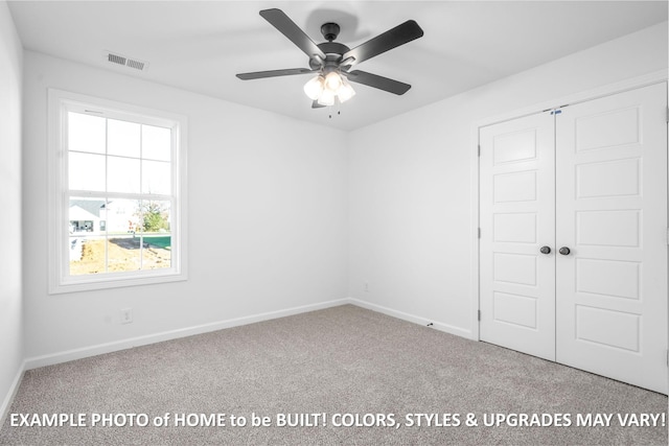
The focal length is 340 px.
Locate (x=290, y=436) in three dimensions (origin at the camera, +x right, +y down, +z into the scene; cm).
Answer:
(-25, 119, 191)

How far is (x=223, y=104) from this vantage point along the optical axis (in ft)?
12.4

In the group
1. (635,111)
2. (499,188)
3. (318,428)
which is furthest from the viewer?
(499,188)

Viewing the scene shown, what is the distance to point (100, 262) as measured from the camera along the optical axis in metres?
3.17

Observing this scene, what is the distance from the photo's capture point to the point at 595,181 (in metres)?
2.67

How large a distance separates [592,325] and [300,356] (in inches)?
93.6

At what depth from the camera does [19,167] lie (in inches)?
101

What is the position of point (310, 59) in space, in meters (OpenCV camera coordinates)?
(-0.16, -1.09, 2.27)

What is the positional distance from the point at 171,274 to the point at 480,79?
11.7 ft

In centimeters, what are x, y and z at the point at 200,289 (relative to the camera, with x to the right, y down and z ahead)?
(-142, 71, 363)

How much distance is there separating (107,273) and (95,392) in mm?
1172

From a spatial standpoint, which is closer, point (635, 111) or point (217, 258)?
point (635, 111)

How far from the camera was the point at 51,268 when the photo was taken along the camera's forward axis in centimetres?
282

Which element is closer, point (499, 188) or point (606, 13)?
point (606, 13)

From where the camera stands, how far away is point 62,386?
244 cm

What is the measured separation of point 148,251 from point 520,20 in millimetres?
3716

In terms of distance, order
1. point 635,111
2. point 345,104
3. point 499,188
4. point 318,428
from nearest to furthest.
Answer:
point 318,428 < point 635,111 < point 499,188 < point 345,104

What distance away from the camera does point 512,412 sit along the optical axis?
84.5 inches

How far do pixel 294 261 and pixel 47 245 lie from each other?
2458mm

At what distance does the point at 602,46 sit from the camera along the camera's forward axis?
8.60 ft

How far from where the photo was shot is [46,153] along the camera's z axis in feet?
9.22

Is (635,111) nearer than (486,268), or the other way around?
(635,111)

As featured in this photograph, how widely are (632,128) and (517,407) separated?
7.04 ft
